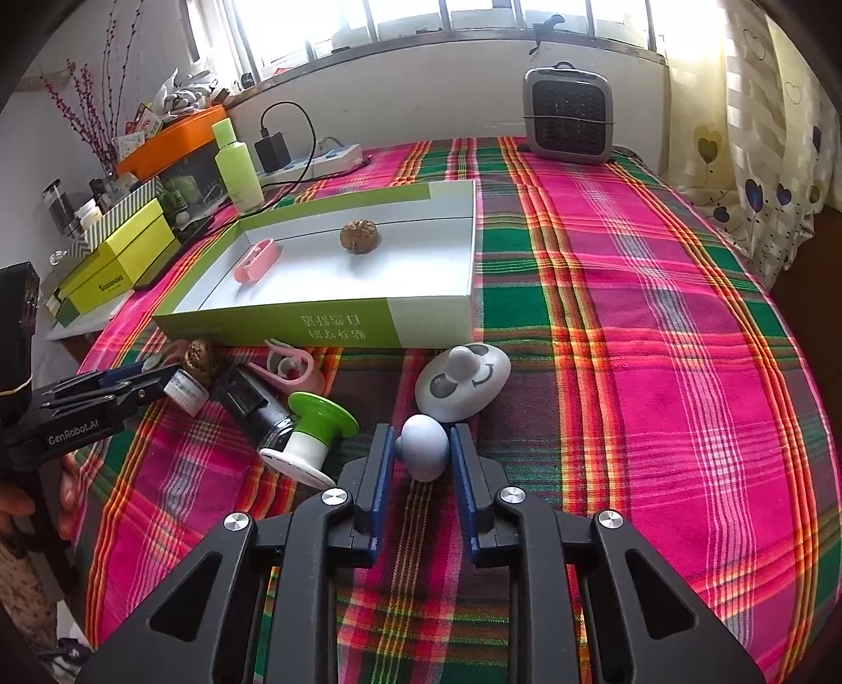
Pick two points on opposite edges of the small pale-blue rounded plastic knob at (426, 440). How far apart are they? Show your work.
Actual size ≈ 2.3 cm
Edge pixels: (410, 475), (436, 421)
Size in pixels = sqrt((436 - 410)^2 + (475 - 421)^2) = 60 px
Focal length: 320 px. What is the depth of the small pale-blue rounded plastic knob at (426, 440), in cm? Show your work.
Distance from the camera = focal length * actual size / size in pixels = 320 * 2.3 / 60 = 12.3 cm
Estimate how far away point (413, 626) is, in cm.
8.6
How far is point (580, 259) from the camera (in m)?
0.197
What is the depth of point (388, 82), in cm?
46.4
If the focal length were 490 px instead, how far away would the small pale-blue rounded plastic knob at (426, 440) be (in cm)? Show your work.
Distance from the camera = focal length * actual size / size in pixels = 490 * 2.3 / 60 = 18.8 cm
